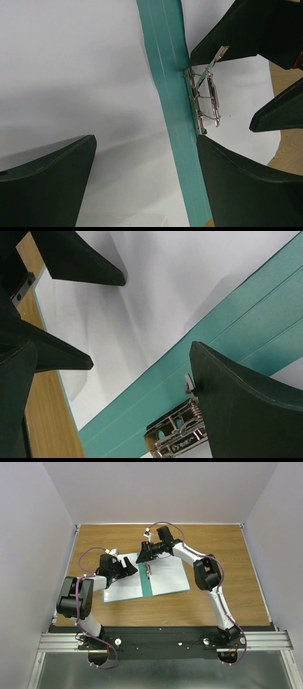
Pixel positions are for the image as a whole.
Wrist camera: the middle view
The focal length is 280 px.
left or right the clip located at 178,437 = Right.
